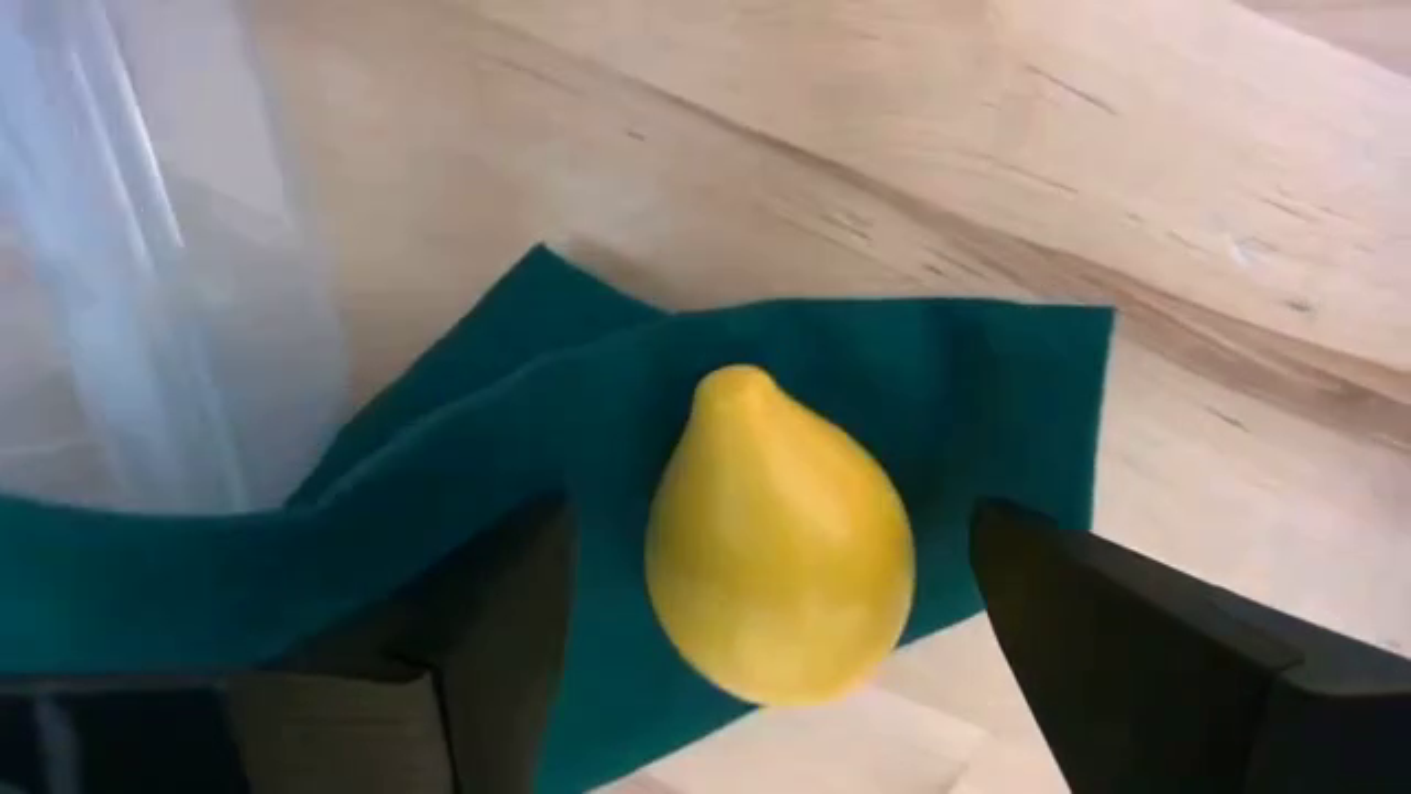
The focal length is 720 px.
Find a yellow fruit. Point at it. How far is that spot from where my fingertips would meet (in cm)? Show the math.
Where the fingertips would meet: pixel (775, 527), depth ≈ 10.9 cm
Yellow fruit: pixel (781, 559), depth ≈ 10.7 cm
Forward = object depth - fingertip depth = 10.7 - 10.9 = -0.2 cm
Right of the fingertips ≈ 0.1 cm
Down from the fingertips ≈ 0.5 cm
Total distance = √(forward² + right² + down²) = √((-0.2)² + 0.1² + 0.5²) = 0.5 cm
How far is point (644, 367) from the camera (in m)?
0.12
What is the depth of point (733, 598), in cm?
11.0
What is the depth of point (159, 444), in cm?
14.9
